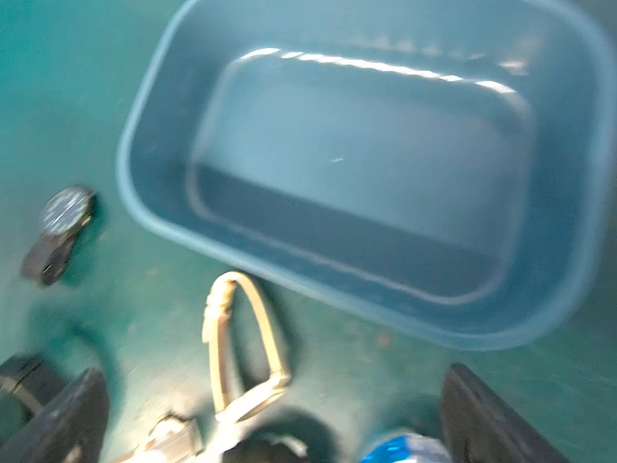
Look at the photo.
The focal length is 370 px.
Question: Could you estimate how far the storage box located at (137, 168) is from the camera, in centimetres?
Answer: 23.9 centimetres

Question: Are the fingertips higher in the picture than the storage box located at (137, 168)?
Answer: no

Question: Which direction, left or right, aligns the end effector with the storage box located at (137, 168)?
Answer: left

